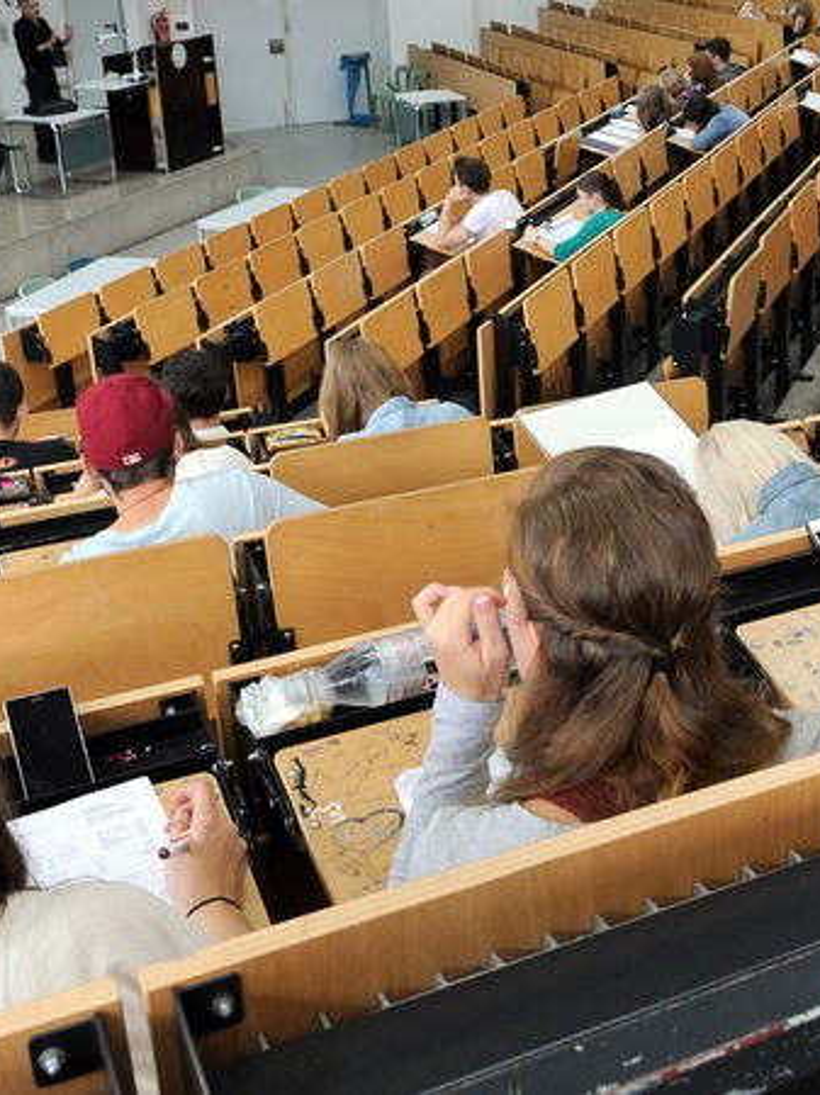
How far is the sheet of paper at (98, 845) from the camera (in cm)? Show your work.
Opposite edges: (12, 833), (167, 833)
Physical span parallel to the image plane: about 20.7 cm
Apparent span = 167 - 12 = 155 px
Focal length: about 1510 px
Depth = focal length * physical span / apparent span = 1510 * 20.7 / 155 = 201.7 cm
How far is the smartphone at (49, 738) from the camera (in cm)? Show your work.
Opposite edges: (35, 693), (61, 797)
Physical span parallel to the image plane: about 15.6 cm
Apparent span = sqrt((61 - 35)^2 + (797 - 693)^2) = 107 px
Depth = focal length * physical span / apparent span = 1510 * 15.6 / 107 = 220.1 cm
